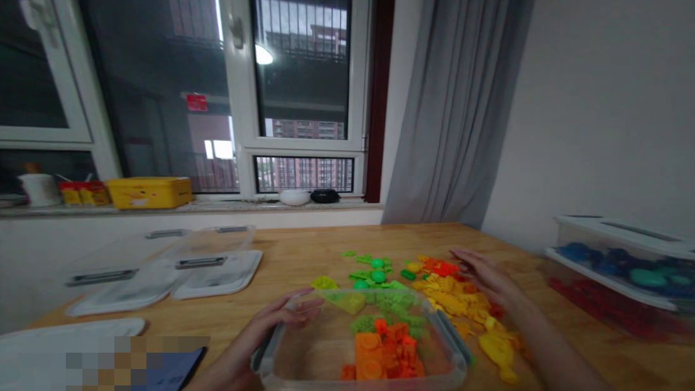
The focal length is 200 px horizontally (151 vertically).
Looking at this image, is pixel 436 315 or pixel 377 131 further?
pixel 377 131

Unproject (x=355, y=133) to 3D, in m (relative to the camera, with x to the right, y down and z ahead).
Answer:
(0.040, -0.414, 1.004)

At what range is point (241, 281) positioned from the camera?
1.783 ft

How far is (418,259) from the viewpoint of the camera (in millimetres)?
649

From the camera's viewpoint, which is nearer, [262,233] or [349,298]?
[349,298]

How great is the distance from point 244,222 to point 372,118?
79.2 centimetres

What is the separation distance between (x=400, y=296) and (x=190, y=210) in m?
0.882

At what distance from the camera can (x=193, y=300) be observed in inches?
18.76

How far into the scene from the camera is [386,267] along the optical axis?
612mm

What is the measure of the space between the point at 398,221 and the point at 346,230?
0.289 metres

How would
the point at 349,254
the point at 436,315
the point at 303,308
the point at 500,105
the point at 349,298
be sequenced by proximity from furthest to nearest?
the point at 500,105 → the point at 349,254 → the point at 349,298 → the point at 303,308 → the point at 436,315

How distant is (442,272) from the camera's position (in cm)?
55.8

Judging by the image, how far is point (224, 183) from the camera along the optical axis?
3763mm

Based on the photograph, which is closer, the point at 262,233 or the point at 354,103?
the point at 262,233

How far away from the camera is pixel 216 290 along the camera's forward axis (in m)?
0.509

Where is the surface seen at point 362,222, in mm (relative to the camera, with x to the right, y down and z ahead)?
(80, 181, 1030)

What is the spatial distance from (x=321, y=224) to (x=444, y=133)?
2.588 feet

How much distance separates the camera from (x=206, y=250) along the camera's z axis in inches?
24.76

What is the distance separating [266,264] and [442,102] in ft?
3.475

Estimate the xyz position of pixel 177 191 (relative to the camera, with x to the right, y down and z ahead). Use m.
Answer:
(-0.698, -0.023, 0.858)

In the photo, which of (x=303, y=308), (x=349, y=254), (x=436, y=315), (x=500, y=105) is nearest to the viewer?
(x=436, y=315)

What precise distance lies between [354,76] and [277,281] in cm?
115.8

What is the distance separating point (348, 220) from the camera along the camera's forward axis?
1.011m
